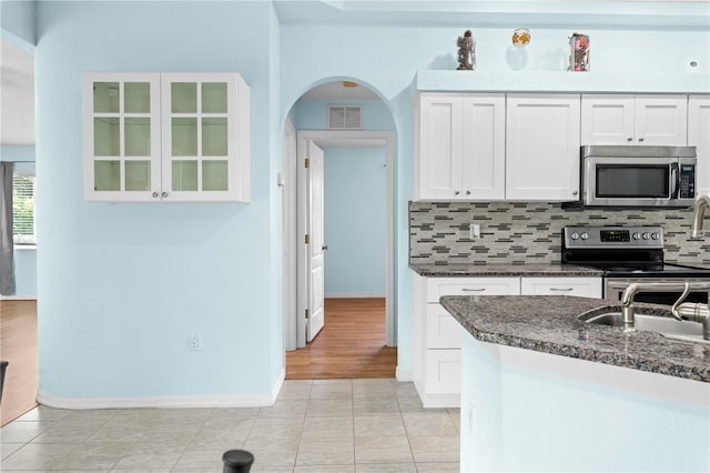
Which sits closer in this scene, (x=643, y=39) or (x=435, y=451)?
(x=435, y=451)

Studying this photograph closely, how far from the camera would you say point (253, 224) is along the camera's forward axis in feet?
10.6

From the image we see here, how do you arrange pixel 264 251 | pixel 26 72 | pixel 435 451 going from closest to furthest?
1. pixel 435 451
2. pixel 264 251
3. pixel 26 72

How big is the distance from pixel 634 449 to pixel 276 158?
9.23 ft

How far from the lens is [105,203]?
3.22m

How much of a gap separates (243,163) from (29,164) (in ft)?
21.4

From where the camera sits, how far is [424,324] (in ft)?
10.7

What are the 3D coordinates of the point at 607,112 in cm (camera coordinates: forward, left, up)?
(342, -173, 85)

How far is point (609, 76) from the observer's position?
3.38 meters

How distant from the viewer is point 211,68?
3.24 meters

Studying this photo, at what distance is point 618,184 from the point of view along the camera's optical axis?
3418 mm

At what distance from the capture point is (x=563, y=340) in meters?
1.34

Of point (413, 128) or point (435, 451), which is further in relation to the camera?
point (413, 128)

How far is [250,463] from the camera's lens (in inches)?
32.3

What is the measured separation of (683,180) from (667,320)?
86.0 inches

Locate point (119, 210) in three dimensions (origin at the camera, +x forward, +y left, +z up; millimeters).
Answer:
(3217, 1520, 168)

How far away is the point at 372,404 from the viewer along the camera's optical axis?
327 cm

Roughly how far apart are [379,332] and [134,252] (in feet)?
9.77

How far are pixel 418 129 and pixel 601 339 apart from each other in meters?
2.31

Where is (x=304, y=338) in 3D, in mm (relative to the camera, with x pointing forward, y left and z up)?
(4828, 488, -982)

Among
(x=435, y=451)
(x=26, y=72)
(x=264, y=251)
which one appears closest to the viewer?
(x=435, y=451)

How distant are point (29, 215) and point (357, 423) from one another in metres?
7.49

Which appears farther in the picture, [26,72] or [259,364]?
[26,72]
